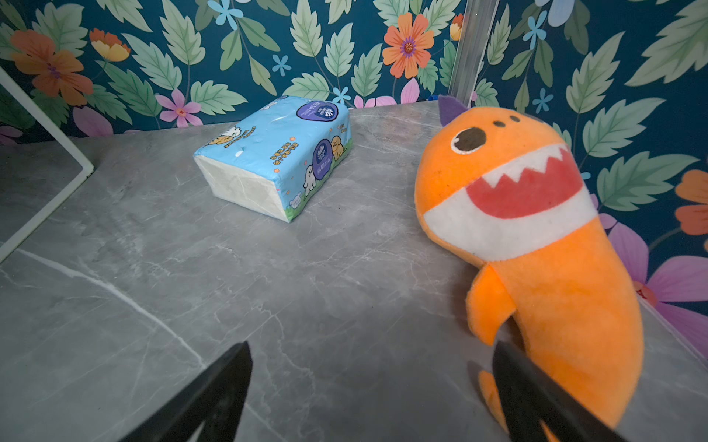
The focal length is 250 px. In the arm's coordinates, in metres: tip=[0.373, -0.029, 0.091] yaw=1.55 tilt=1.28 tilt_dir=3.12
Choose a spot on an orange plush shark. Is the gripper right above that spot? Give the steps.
Orange plush shark: pixel (528, 229)
Where the gripper would land: (369, 405)
Error right in the picture ≈ 0.096 m
Error up in the picture ≈ 0.067 m
Picture right, in the arm's axes = (cos(yaw), sin(yaw)) = (cos(1.55), sin(1.55)) = (0.021, 1.000)
Picture up, in the arm's axes = (-sin(yaw), cos(yaw)) = (-1.000, 0.021)
Move = error right * picture right + error up * picture up = 0.096 * (0.021, 1.000) + 0.067 * (-1.000, 0.021) = (-0.065, 0.097) m
Target = tip + move = (0.373, -0.029) + (-0.065, 0.097) = (0.308, 0.068) m
Length of the move = sqrt((-0.065)^2 + 0.097^2) = 0.117 m
Lined up (within 0.02 m)? 0.117 >= 0.02, so no
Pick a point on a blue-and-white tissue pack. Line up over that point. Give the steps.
Blue-and-white tissue pack: pixel (276, 153)
Where the gripper would land: (369, 405)
Error right in the picture ≈ -0.080 m
Error up in the picture ≈ 0.161 m
Picture right, in the arm's axes = (cos(yaw), sin(yaw)) = (cos(1.55), sin(1.55)) = (0.021, 1.000)
Picture up, in the arm's axes = (-sin(yaw), cos(yaw)) = (-1.000, 0.021)
Move = error right * picture right + error up * picture up = -0.080 * (0.021, 1.000) + 0.161 * (-1.000, 0.021) = (-0.163, -0.077) m
Target = tip + move = (0.373, -0.029) + (-0.163, -0.077) = (0.210, -0.106) m
Length of the move = sqrt((-0.163)^2 + (-0.077)^2) = 0.180 m
Lined up before moving (within 0.02 m)? 0.180 >= 0.02, so no
